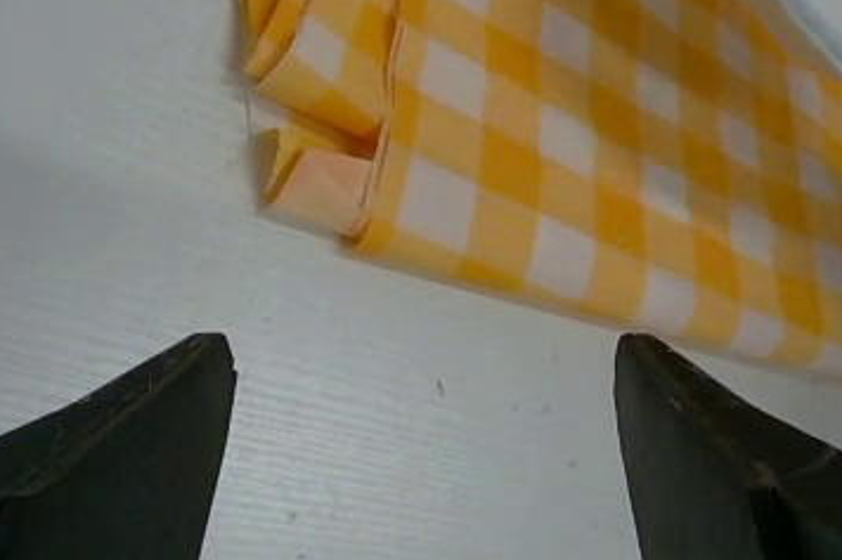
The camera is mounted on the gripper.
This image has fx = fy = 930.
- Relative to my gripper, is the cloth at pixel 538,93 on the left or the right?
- Right
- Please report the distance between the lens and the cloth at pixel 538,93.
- Roughly 0.343 meters
